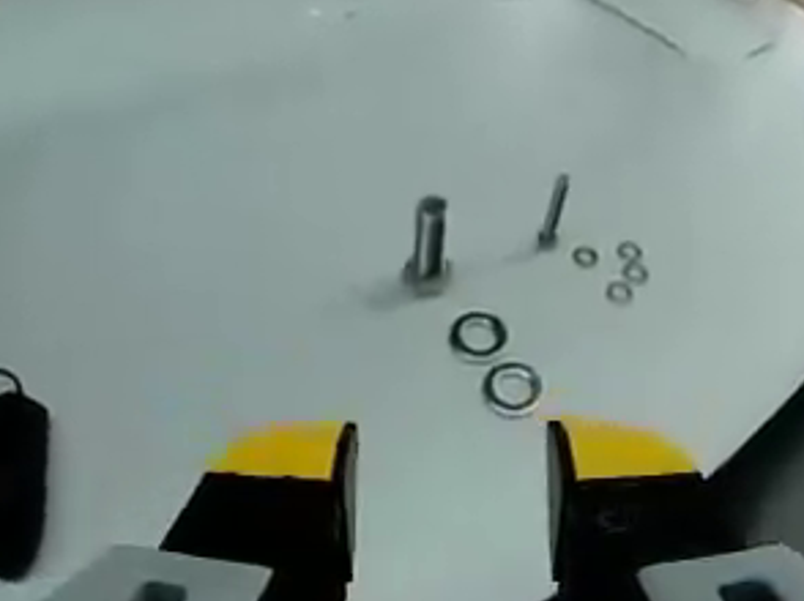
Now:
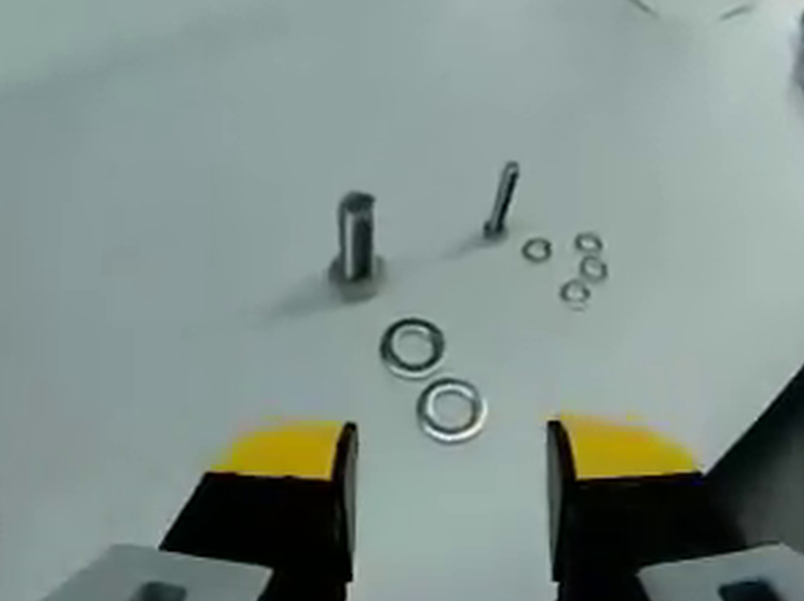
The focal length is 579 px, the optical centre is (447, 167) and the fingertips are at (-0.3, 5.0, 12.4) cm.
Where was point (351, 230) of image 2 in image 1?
[427, 230]
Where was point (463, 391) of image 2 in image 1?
[523, 374]
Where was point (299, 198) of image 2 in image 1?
[363, 207]
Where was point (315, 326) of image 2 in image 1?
[388, 319]
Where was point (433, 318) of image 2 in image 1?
[495, 311]
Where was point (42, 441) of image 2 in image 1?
[125, 417]
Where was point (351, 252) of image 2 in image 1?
[425, 251]
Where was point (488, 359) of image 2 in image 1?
[544, 347]
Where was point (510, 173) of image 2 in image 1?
[561, 185]
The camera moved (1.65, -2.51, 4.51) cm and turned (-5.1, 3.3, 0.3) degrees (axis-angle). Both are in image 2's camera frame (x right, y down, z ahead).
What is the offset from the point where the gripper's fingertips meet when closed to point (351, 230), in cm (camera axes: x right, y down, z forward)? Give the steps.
Match in image 1: (427, 230)
Lens distortion: small
Without the rotation = (427, 230) rotated by (5.1, -3.3, -0.3) degrees = (394, 179)
Parallax in y = 179 - 230 = -51 px
Pixels from centre = 179 - 167 = 12 px
Depth = (focal length · move down - pixels from centre · move ahead) / parallax = (579 · (-2.51) - 12 · 4.51) / (-51) = (-1453.29 - 54.12) / (-51) = -1507.41 / (-51) = 29.6 cm
Right of the camera ≈ -5.0 cm
Down from the camera ≈ 3.3 cm
Offset = (right, down, depth) - fingertips = (-5.0, 3.3, 29.6) - (-0.3, 5.0, 12.4) = (-4.7, -1.7, 17.2) cm
If I closed now, would that point be between the fingertips? no
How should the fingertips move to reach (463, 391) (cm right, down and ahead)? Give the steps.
Match in image 1: (523, 374)
Lens distortion: small
Without the rotation = (523, 374) rotated by (5.1, -3.3, -0.3) degrees = (489, 316)
Parallax in y = 316 - 391 = -75 px
Pixels from centre = 316 - 167 = 149 px
Depth = (focal length · move down - pixels from centre · move ahead) / parallax = (579 · (-2.51) - 149 · 4.51) / (-75) = (-1453.29 - 671.99) / (-75) = -2125.28 / (-75) = 28.3 cm
Right of the camera ≈ 0.8 cm
Down from the camera ≈ 11.6 cm
Offset = (right, down, depth) - fingertips = (0.8, 11.6, 28.3) - (-0.3, 5.0, 12.4) = (1.1, 6.6, 15.9) cm
If I closed now, would that point be between the fingertips? no
